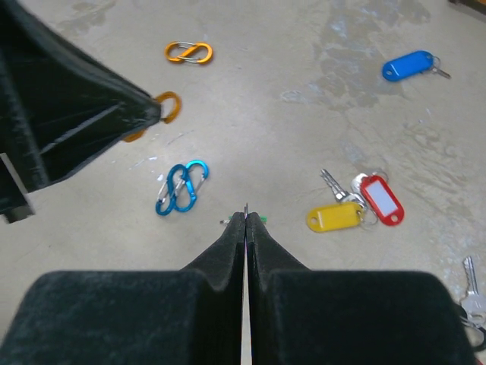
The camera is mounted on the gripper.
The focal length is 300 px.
> Counting the yellow-tagged key at pixel x=342, y=216 and the orange clip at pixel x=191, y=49, how many lie further right in the image than the orange clip: none or one?
one
> Which side of the image centre is crowded by the yellow-tagged key at pixel x=342, y=216, right or left?
right
